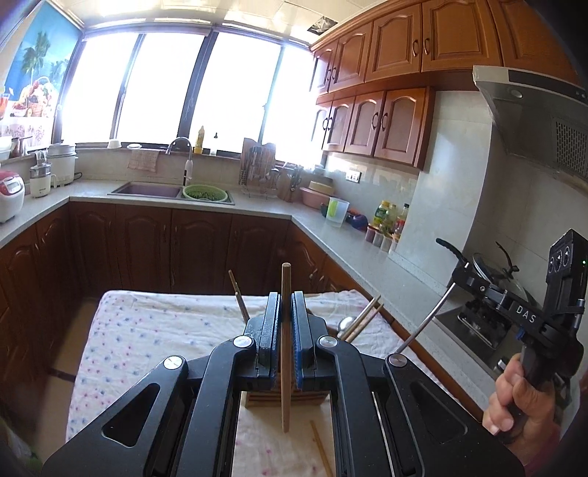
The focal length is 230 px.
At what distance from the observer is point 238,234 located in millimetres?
1364

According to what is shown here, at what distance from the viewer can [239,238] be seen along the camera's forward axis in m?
1.377

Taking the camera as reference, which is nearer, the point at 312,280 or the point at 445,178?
the point at 445,178

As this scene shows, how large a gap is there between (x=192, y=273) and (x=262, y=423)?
1.209 meters

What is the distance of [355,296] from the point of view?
0.739 meters

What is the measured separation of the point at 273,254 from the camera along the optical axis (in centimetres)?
149.4

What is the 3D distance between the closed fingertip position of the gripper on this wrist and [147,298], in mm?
514

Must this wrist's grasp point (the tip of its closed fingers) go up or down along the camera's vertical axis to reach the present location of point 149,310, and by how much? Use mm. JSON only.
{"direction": "down", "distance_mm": 134}

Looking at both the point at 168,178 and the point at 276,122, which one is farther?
the point at 276,122

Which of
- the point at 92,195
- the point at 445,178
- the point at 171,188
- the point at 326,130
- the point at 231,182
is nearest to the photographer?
the point at 445,178

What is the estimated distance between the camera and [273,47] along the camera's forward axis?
153.9cm

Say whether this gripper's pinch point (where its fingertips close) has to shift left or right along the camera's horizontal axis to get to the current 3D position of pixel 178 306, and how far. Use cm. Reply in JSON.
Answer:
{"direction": "left", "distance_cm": 25.8}

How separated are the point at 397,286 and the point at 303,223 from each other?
658 millimetres

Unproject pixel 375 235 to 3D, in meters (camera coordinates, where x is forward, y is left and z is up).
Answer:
(1.191, -0.515, 0.032)

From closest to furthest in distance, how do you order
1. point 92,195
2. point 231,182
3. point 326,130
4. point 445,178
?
point 445,178 → point 92,195 → point 326,130 → point 231,182

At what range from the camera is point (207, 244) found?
1325 millimetres

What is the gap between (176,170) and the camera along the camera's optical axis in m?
1.556

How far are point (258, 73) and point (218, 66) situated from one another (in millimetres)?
364

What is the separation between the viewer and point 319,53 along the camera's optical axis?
1470 millimetres

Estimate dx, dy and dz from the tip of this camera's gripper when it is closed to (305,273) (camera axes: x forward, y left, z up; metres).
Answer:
(1.067, -0.119, -0.141)

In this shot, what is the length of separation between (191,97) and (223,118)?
1.166ft

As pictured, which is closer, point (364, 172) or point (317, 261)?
point (317, 261)

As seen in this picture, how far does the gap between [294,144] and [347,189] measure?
0.663m

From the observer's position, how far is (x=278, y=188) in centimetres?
176.7

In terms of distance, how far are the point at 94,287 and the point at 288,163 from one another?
1807mm

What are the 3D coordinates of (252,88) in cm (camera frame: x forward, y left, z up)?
(166.9, 27.0, 135.2)

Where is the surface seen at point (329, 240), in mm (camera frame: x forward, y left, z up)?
(1102, -229, 3)
